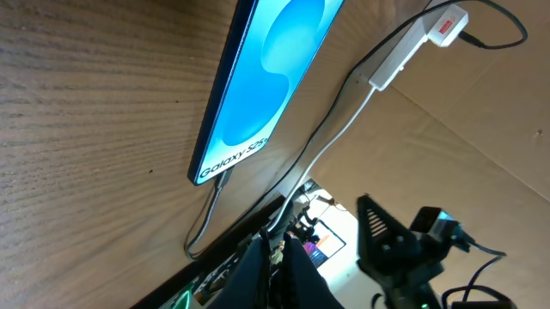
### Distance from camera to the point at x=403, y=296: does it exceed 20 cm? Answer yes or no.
Yes.

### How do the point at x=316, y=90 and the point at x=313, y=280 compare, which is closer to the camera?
The point at x=313, y=280.

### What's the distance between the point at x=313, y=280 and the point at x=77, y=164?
Approximately 9.1 cm.

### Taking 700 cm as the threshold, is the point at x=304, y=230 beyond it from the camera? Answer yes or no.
No.

